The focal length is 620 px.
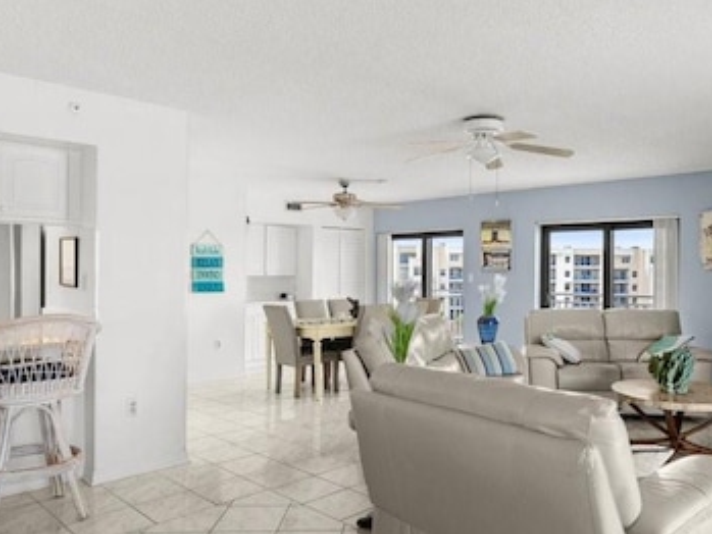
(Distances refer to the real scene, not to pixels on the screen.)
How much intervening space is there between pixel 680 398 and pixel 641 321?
6.03 ft

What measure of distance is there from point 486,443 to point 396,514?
70 centimetres

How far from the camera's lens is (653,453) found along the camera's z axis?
428 centimetres

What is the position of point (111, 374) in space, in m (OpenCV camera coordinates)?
(-1.52, 0.68, 4.11)

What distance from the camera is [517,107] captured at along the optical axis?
4013 mm

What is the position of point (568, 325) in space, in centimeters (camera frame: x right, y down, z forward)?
(206, 56, 574)

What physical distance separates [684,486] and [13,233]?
404cm

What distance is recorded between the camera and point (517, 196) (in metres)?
8.04

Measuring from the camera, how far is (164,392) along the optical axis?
4318 millimetres

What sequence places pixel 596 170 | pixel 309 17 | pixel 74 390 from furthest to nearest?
pixel 596 170
pixel 74 390
pixel 309 17

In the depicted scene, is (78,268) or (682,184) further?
(682,184)

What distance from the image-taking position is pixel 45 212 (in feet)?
13.4

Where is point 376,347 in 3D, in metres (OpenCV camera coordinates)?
(0.13, 0.46, 3.49)

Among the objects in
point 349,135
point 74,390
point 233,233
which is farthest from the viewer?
point 233,233

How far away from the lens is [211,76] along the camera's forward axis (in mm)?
3647

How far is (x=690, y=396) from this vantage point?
393 cm

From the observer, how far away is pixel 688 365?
399 cm

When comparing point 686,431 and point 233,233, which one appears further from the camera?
point 233,233

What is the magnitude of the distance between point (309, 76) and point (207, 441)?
9.64ft

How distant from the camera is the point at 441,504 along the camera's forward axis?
6.85 ft

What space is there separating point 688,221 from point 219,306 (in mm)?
5545

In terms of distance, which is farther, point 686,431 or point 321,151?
point 321,151

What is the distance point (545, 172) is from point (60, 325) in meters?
4.87
